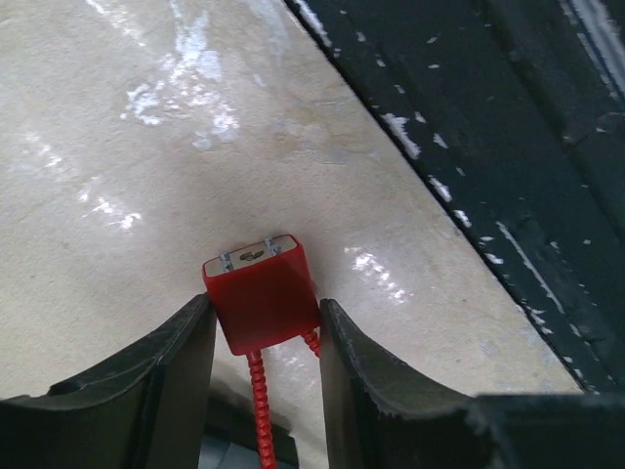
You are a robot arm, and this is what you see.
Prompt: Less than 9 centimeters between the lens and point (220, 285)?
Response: No

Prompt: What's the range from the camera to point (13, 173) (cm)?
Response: 13.4 centimeters

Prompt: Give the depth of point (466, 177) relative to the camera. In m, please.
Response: 0.143 meters

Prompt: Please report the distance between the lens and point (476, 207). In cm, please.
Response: 14.7 centimeters

